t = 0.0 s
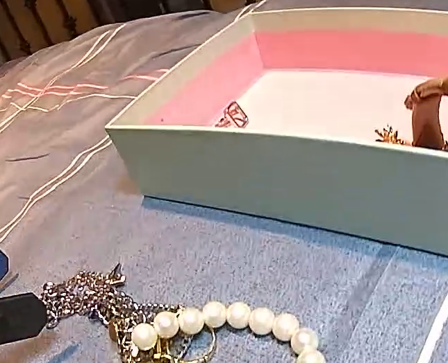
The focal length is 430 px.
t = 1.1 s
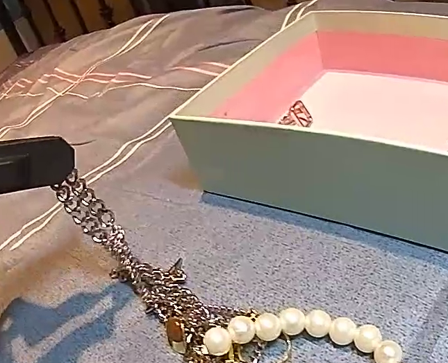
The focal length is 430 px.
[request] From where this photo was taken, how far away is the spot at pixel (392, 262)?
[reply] 6.3 in.
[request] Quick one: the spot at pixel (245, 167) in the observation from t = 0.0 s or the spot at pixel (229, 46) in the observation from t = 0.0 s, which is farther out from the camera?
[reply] The spot at pixel (229, 46) in the observation from t = 0.0 s.
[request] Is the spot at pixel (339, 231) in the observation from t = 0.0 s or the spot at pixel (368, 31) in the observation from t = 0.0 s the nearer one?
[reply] The spot at pixel (339, 231) in the observation from t = 0.0 s.
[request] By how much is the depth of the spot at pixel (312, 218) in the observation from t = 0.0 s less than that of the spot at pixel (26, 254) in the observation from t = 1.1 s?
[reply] 3.4 in.
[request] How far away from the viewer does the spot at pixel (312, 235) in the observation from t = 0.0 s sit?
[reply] 7.1 in.
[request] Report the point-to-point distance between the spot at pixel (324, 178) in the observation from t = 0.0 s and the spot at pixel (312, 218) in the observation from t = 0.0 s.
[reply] 1.0 in.
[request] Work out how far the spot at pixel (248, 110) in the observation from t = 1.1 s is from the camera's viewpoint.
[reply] 10.0 in.
